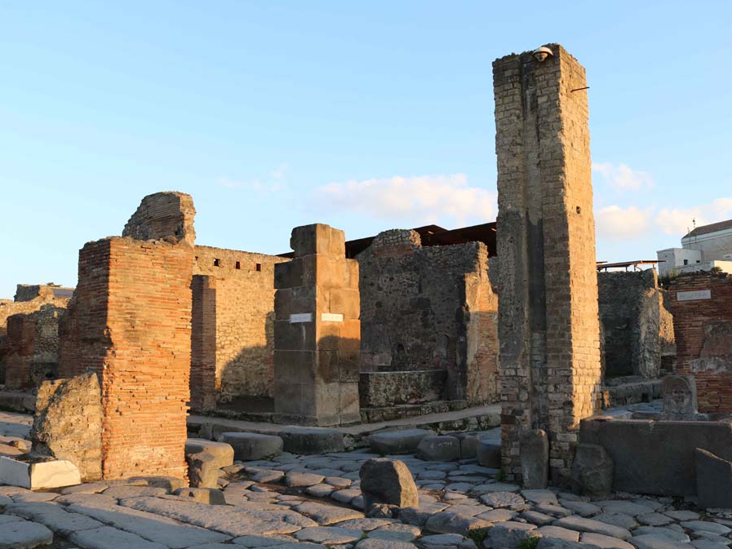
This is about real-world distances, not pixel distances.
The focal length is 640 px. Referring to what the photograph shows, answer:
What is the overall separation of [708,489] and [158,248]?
6112 millimetres

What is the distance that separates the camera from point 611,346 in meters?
20.0

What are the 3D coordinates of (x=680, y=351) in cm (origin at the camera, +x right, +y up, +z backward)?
(552, -136, -1109)

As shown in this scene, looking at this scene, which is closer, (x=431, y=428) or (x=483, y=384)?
(x=431, y=428)

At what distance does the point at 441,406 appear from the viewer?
1307 cm

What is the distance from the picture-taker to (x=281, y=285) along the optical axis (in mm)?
11482

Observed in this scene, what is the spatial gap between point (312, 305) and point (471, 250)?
19.6 ft

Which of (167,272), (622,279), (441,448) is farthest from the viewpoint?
(622,279)

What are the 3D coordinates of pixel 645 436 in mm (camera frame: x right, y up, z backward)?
(3010, -1743, -6824)

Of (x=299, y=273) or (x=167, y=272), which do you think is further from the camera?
(x=299, y=273)

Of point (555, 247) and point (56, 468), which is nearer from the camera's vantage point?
point (56, 468)

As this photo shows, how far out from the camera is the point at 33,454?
587cm

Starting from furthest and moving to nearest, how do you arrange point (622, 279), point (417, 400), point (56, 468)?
point (622, 279)
point (417, 400)
point (56, 468)

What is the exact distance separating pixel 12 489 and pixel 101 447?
869 millimetres

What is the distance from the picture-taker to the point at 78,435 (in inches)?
236

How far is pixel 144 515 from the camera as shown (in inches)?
185

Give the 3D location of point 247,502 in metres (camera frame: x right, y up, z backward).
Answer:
(-1.16, -2.24, -6.25)

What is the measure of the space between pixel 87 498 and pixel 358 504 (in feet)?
8.37

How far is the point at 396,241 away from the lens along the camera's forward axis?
17354 mm

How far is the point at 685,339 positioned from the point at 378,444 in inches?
232

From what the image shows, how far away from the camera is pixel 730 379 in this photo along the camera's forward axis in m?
10.6

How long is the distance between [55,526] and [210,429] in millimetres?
6179

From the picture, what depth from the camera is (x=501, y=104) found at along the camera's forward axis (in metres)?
8.13
